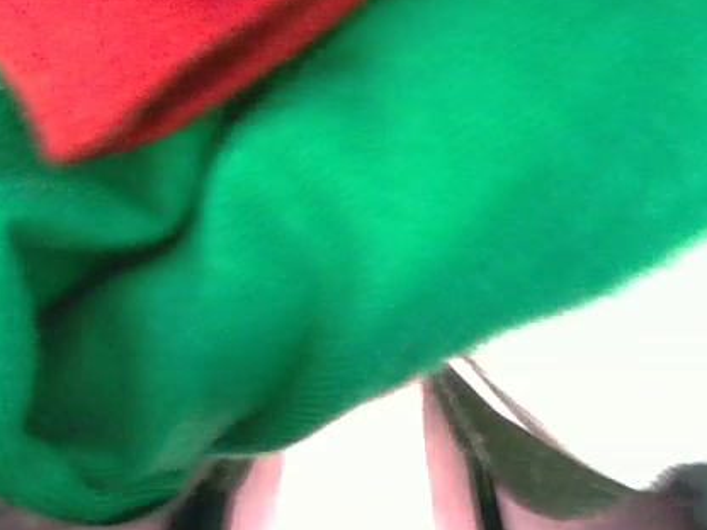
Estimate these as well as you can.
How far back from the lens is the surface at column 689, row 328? roughly 0.152 metres
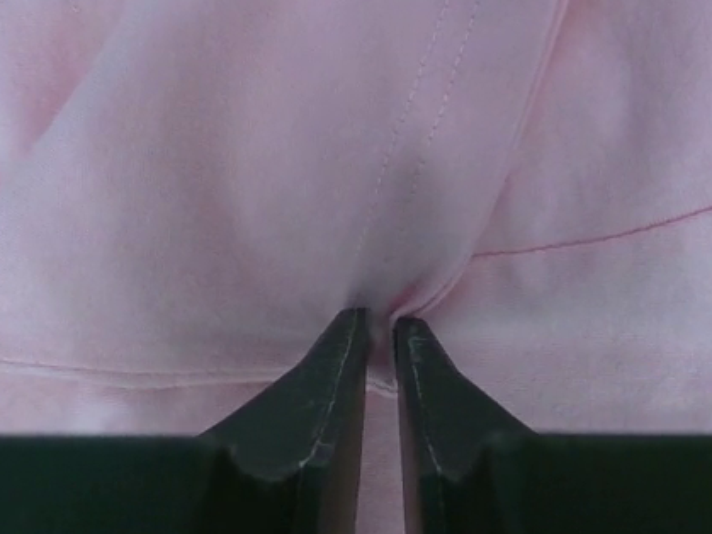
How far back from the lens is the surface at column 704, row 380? roughly 0.127 metres
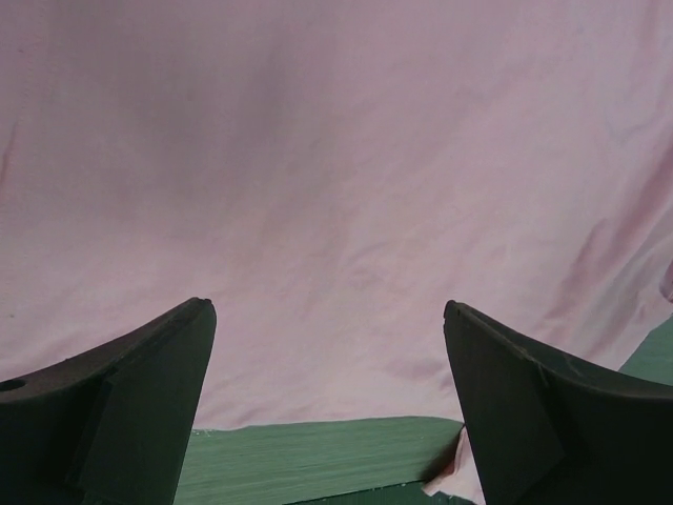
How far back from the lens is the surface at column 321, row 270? roughly 0.239 metres
